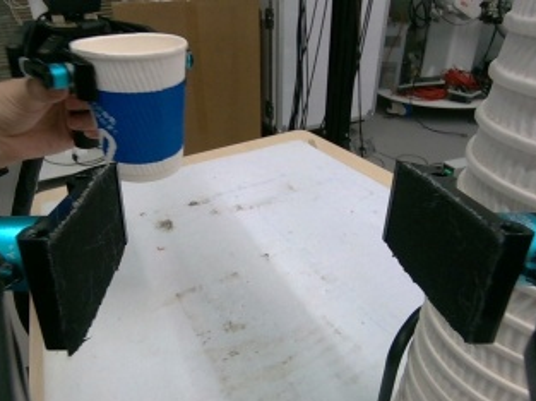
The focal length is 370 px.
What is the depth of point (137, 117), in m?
0.243
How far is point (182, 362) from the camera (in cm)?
33.6
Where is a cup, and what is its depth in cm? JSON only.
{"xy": [139, 59], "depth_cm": 22.3}
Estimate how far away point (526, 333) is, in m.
0.119
